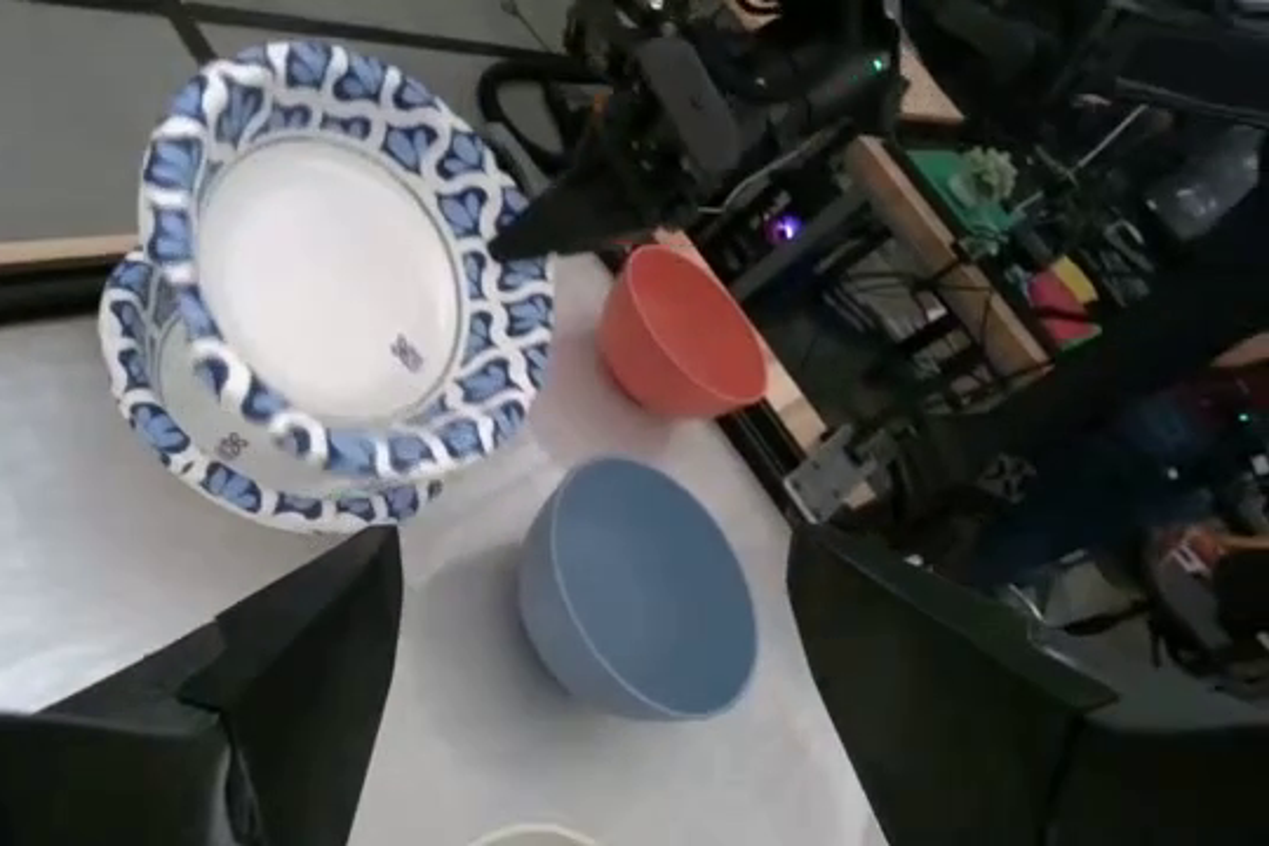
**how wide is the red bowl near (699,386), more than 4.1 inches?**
Yes.

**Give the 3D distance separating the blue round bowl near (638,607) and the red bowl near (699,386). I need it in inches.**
7.2 inches.

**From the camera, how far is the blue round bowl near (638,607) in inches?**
19.0 inches.

